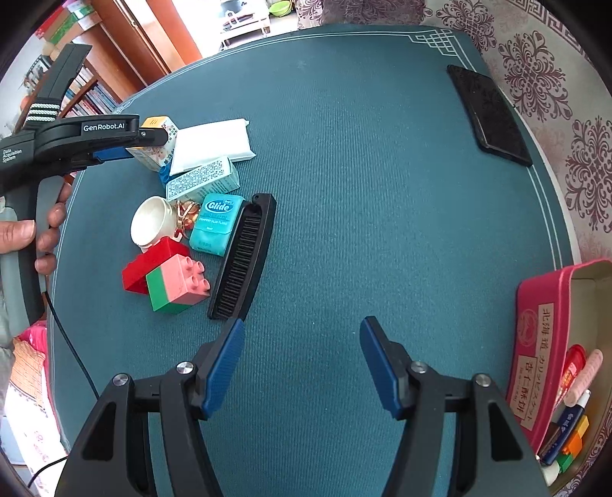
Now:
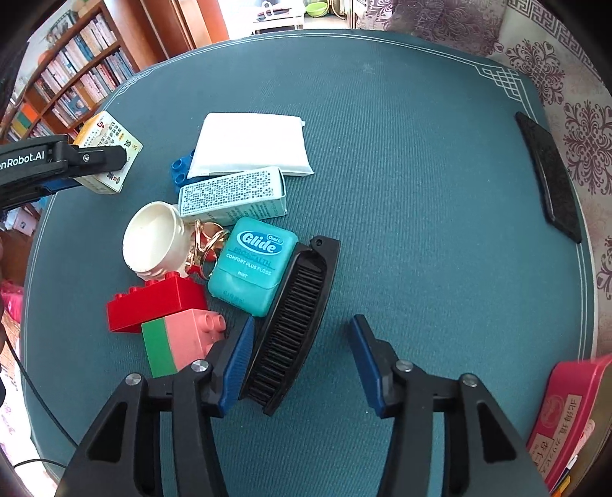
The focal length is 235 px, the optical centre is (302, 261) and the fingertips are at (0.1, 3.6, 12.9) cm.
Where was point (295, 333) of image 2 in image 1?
[244, 260]
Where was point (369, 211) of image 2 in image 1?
[300, 172]
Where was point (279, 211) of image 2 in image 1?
[233, 186]
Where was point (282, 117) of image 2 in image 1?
[229, 121]
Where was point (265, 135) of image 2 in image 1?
[218, 137]
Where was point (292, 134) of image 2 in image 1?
[237, 132]
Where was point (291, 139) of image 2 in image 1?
[236, 135]
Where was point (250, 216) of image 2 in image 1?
[213, 192]
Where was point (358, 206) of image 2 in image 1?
[291, 170]
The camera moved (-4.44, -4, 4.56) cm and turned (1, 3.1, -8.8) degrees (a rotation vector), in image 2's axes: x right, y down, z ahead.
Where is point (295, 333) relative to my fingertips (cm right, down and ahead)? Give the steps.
Match in image 1: (244, 260)
Lens distortion: small
Without the rotation = (244, 260) rotated by (-1, -3.1, 8.8) degrees = (231, 254)
Parallax in y = 254 − 333 = -79 px
Pixels from centre = 254 − 261 = -7 px
Depth = (focal length × move down − pixels from centre × move ahead) ÷ parallax = (235 × (-4) − (-7) × 4.56) ÷ (-79) = (-940 − (-31.92)) ÷ (-79) = -908.08 ÷ (-79) = 11.5 cm
Right of the camera = (x − centre x) × depth ÷ focal length = (295 − 302) × 11.5 ÷ 235 = -0.3 cm
Down from the camera = (y − centre y) × depth ÷ focal length = (333 − 261) × 11.5 ÷ 235 = 3.5 cm
From the fingertips = (right, down, depth) − fingertips = (-0.3, 3.5, 11.5) − (0.1, 3.6, 12.9) = (-0.4, -0.1, -1.4) cm
If I closed now, would that point be between the fingertips? yes
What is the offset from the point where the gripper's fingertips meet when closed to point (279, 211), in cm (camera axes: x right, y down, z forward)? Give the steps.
Match in image 1: (233, 186)
Lens distortion: too large to triangulate
Estimated depth ≈ 13.7 cm
Right of the camera = (x − centre x) × depth ÷ focal length = (279 − 302) × 13.7 ÷ 235 = -1.3 cm
Down from the camera = (y − centre y) × depth ÷ focal length = (211 − 261) × 13.7 ÷ 235 = -2.9 cm
From the fingertips = (right, down, depth) − fingertips = (-1.3, -2.9, 13.7) − (0.1, 3.6, 12.9) = (-1.4, -6.5, 0.8) cm
If I closed now, would that point be between the fingertips? no
